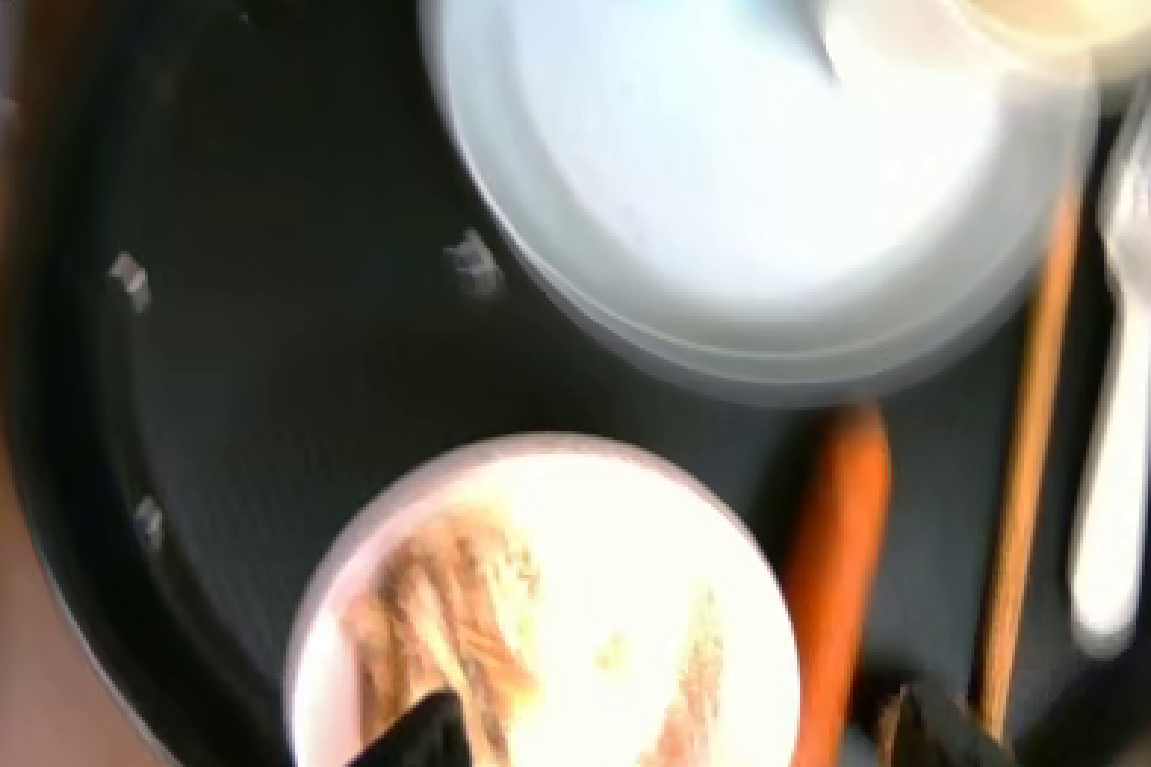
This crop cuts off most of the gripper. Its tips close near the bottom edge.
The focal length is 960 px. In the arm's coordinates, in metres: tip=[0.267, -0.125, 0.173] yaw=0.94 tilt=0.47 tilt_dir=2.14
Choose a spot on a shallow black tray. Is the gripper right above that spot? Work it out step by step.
Shallow black tray: pixel (231, 387)
Spot straight below the gripper: (578, 525)
Gap right in the picture ≈ -0.091 m
Gap up in the picture ≈ 0.033 m
Picture right, in the arm's axes = (cos(yaw), sin(yaw)) = (cos(0.94), sin(0.94)) = (0.590, 0.808)
Picture up, in the arm's axes = (-sin(yaw), cos(yaw)) = (-0.808, 0.590)
Move = gap right · picture right + gap up · picture up = -0.091 · (0.590, 0.808) + 0.033 · (-0.808, 0.590) = (-0.080, -0.054) m
Goal = tip + move = (0.267, -0.125) + (-0.080, -0.054) = (0.187, -0.179) m
Distance to move = √((-0.080)² + (-0.054)²) = 0.097 m
Lined up (within 0.02 m)? 0.097 ≥ 0.02, so no
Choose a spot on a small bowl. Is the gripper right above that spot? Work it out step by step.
Small bowl: pixel (574, 485)
Spot straight below the gripper: (578, 525)
Gap right in the picture ≈ -0.001 m
Gap up in the picture ≈ 0.010 m
Picture right, in the arm's axes = (cos(yaw), sin(yaw)) = (cos(0.94), sin(0.94)) = (0.590, 0.808)
Picture up, in the arm's axes = (-sin(yaw), cos(yaw)) = (-0.808, 0.590)
Move = gap right · picture right + gap up · picture up = -0.001 · (0.590, 0.808) + 0.010 · (-0.808, 0.590) = (-0.009, 0.005) m
Goal = tip + move = (0.267, -0.125) + (-0.009, 0.005) = (0.258, -0.120) m
Distance to move = √((-0.009)² + 0.005²) = 0.010 m
Lined up (within 0.02 m)? 0.010 < 0.02, so yes
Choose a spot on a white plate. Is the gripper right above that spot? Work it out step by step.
White plate: pixel (783, 219)
Spot straight below the gripper: (578, 525)
Gap right in the picture ≈ 0.062 m
Gap up in the picture ≈ 0.083 m
Picture right, in the arm's axes = (cos(yaw), sin(yaw)) = (cos(0.94), sin(0.94)) = (0.590, 0.808)
Picture up, in the arm's axes = (-sin(yaw), cos(yaw)) = (-0.808, 0.590)
Move = gap right · picture right + gap up · picture up = 0.062 · (0.590, 0.808) + 0.083 · (-0.808, 0.590) = (-0.030, 0.099) m
Goal = tip + move = (0.267, -0.125) + (-0.030, 0.099) = (0.237, -0.026) m
Distance to move = √((-0.030)² + 0.099²) = 0.103 m
Lined up (within 0.02 m)? 0.103 ≥ 0.02, so no
